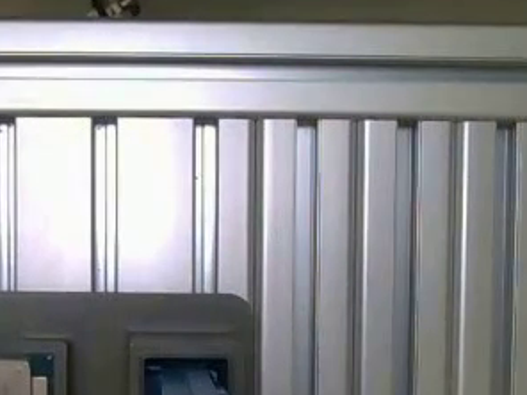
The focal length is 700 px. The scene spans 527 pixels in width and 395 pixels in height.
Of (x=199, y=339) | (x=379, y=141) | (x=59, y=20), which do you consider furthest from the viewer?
(x=379, y=141)

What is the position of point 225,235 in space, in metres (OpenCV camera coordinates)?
(-0.015, 0.015, 0.276)

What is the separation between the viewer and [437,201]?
293mm

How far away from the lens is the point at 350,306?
0.283 meters

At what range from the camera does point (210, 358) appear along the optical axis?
0.775 feet

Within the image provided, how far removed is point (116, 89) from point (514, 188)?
0.162 m

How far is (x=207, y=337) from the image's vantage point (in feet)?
0.833

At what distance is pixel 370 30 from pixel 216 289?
11.7cm

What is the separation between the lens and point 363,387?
0.280 meters

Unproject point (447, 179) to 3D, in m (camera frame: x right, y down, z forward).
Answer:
(0.072, -0.006, 0.295)

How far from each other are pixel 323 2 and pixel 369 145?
89.6 centimetres

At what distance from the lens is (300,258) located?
28.1 centimetres

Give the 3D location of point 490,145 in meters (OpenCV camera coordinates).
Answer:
(0.088, -0.019, 0.299)

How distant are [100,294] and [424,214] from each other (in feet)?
0.432

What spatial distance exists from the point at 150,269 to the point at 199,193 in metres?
0.036

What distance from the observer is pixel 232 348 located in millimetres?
247

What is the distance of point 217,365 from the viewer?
0.777 ft

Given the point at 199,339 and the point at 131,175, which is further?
the point at 131,175

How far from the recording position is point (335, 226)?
28.5 centimetres

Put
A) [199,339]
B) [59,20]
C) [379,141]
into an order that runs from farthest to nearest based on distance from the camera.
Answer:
[379,141], [59,20], [199,339]

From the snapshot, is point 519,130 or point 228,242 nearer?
point 228,242

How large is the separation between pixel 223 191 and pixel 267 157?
0.022 metres
